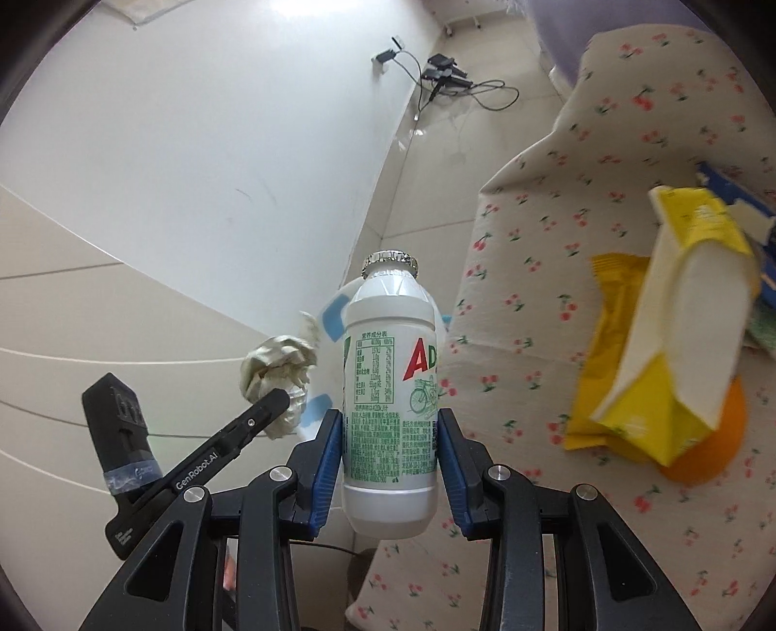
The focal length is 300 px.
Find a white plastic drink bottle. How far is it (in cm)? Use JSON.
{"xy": [390, 388], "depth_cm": 10.2}
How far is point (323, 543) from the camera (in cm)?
46.2
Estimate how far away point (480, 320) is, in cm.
20.3
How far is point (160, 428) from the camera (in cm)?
27.0
